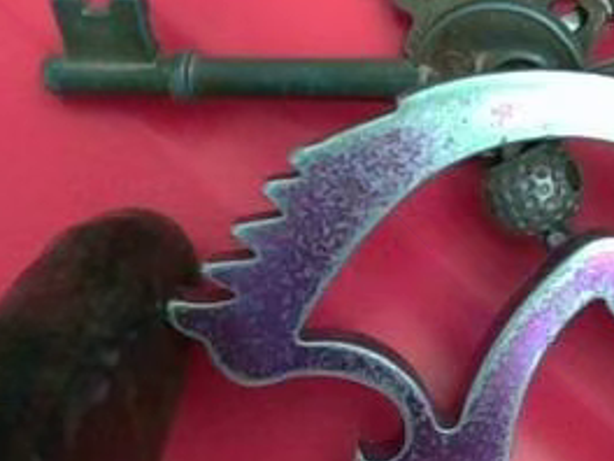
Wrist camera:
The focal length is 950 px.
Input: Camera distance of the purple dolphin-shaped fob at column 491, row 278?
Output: Depth: 3.8 in.
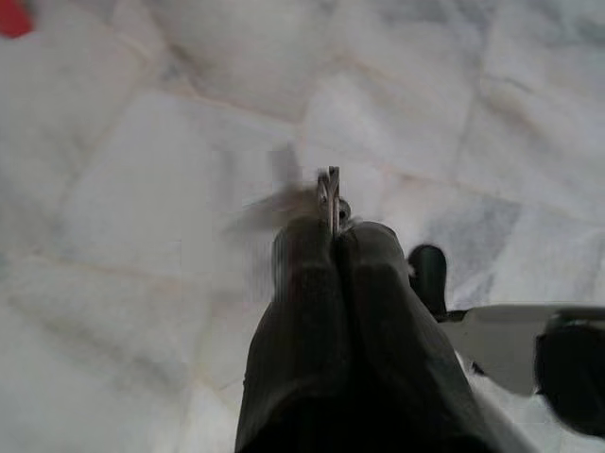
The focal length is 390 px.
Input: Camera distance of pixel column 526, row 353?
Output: Depth: 13.7 in.
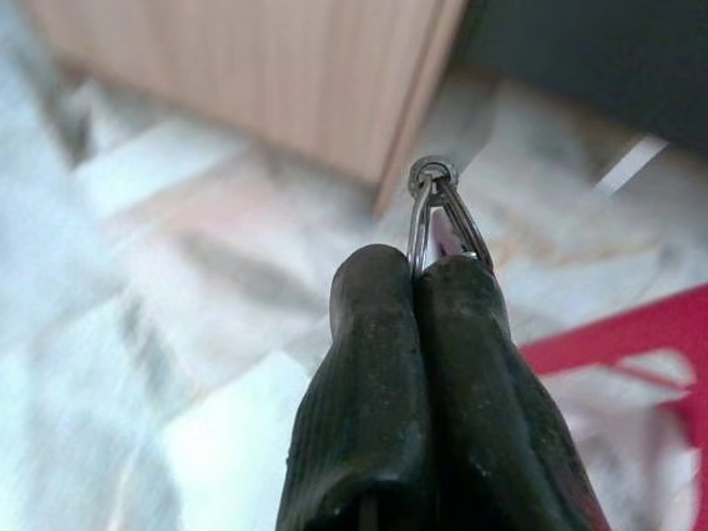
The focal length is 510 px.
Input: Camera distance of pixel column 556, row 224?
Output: Depth: 34.5 in.
